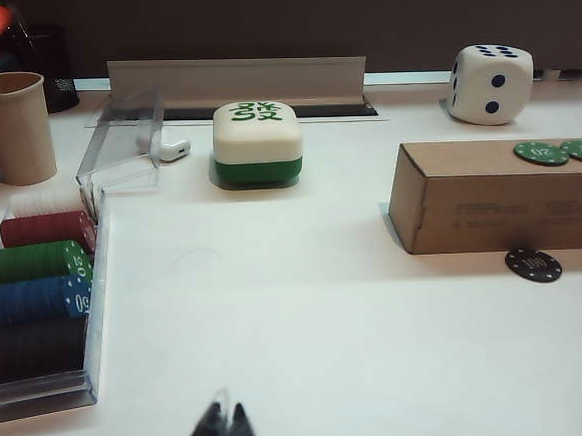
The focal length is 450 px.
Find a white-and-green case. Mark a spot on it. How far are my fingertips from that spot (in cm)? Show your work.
Where the fingertips would meet: pixel (224, 422), depth ≈ 9.5 cm
White-and-green case: pixel (257, 144), depth ≈ 41.6 cm
Ahead = object depth − fingertip depth = 41.6 − 9.5 = 32.1 cm
Right of the fingertips ≈ -0.2 cm
Down from the fingertips ≈ -12.5 cm
Distance = √(ahead² + right² + down²) = √(32.1² + (-0.2)² + (-12.5)²) = 34.4 cm
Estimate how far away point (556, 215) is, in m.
0.344
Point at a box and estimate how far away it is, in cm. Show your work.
Location: (487, 197)
Edge pixels: (484, 141), (487, 252)
Size in pixels = √((487 − 484)² + (252 − 141)²) = 111 px
Actual size ≈ 9.0 cm
Distance from the camera = focal length × actual size ÷ size in pixels = 450 × 9.0 ÷ 111 = 36.5 cm
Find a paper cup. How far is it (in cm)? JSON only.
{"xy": [7, 127], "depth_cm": 41.7}
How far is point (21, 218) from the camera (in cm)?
32.9
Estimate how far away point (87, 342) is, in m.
0.248
